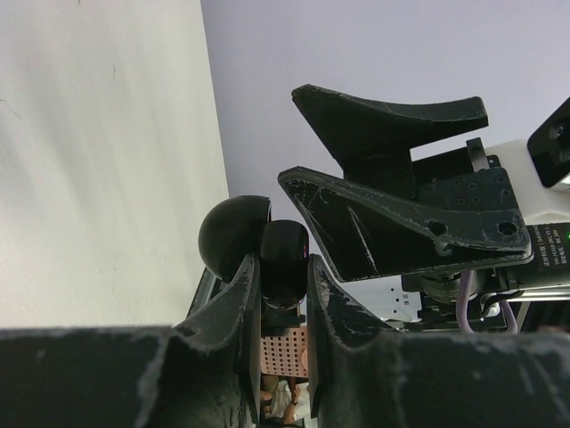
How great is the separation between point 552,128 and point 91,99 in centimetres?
31.6

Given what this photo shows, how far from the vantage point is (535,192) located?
0.650 feet

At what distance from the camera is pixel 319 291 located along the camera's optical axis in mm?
99

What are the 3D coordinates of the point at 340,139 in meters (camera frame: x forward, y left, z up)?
(0.234, -0.034, 0.049)

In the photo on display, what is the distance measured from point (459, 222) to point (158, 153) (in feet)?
1.090

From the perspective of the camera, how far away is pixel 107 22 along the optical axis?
296 millimetres

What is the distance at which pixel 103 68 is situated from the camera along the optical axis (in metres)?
0.286

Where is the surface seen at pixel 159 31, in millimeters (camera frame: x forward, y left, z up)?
(410, 156, 216)

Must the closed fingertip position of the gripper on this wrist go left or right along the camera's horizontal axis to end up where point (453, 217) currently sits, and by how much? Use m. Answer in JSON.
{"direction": "right", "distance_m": 0.084}

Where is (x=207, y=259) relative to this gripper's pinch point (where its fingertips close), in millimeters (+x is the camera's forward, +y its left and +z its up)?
(1, 34, 0)

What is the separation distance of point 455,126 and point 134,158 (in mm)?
280

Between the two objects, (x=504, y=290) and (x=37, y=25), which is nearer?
(x=37, y=25)

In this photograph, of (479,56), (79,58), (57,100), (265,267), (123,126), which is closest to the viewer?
(265,267)

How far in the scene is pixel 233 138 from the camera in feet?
2.520

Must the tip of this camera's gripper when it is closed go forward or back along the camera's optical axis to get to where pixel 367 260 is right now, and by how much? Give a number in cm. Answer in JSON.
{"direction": "forward", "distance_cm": 5.0}

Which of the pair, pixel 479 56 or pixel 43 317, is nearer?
pixel 43 317

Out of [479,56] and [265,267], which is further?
[479,56]

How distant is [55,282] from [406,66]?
0.693 meters

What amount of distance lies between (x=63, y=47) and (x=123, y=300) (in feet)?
0.666

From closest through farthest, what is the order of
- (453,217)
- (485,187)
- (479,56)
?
(453,217) → (485,187) → (479,56)

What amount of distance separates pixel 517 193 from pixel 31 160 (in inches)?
11.37

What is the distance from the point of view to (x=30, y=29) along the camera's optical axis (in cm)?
21.0

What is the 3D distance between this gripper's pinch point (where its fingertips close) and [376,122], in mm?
119

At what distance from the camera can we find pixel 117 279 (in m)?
0.296

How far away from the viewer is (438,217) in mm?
173

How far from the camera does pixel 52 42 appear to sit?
0.747ft

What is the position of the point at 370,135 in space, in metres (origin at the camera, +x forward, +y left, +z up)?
(0.229, -0.052, 0.052)
